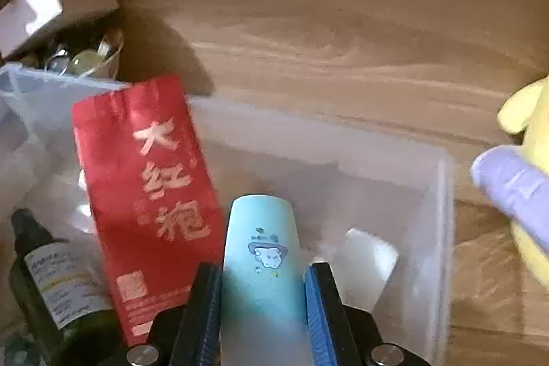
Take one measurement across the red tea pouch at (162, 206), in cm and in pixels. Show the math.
Physical size ≈ 5.4 cm
Endpoints: (96, 225), (215, 192)
Size in pixels = √((215 - 96)² + (225 - 192)²) = 123 px
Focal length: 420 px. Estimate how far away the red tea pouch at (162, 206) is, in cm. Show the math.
Distance = focal length × physical size / size in pixels = 420 × 5.4 / 123 = 18.4 cm
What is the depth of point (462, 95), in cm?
27.0
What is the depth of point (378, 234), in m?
0.21
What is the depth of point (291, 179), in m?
0.20
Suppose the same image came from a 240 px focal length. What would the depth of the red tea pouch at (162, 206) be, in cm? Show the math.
Distance = focal length × physical size / size in pixels = 240 × 5.4 / 123 = 10.5 cm
